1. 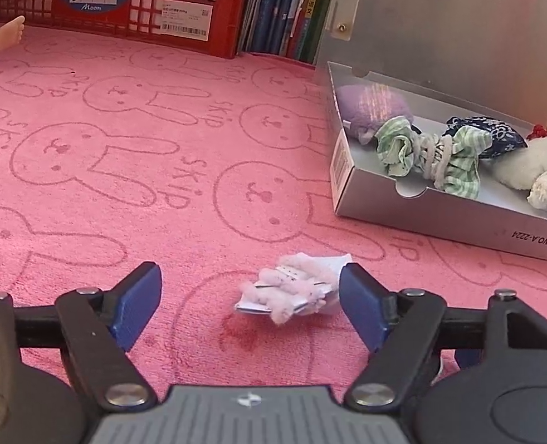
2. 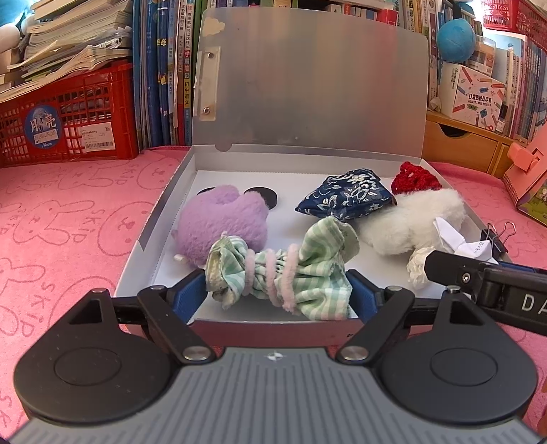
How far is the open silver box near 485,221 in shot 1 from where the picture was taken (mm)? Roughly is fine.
250
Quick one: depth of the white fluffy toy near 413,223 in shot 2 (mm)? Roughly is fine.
185
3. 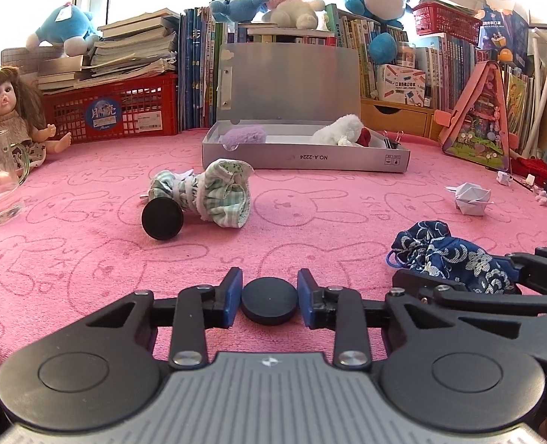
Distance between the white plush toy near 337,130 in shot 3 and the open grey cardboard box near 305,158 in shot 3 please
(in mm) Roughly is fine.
96
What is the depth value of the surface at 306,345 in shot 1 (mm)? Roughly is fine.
179
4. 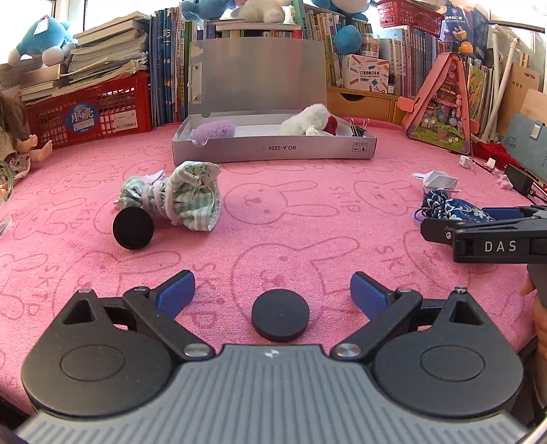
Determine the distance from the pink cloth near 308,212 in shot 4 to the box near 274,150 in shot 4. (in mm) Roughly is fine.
134
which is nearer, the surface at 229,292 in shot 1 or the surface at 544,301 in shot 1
surface at 229,292 in shot 1
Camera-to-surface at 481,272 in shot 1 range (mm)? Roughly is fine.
244
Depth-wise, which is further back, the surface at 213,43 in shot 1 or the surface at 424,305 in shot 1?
surface at 213,43 in shot 1
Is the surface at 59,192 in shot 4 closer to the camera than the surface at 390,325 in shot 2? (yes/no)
no
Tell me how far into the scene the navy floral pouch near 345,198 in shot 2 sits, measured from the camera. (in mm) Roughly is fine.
212
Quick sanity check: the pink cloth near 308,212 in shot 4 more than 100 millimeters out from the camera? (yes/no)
yes
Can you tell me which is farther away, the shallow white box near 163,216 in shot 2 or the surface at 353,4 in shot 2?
surface at 353,4 in shot 2
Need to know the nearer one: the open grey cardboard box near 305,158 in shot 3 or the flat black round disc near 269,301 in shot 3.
flat black round disc
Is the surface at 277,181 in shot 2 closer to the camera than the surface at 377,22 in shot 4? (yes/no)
yes
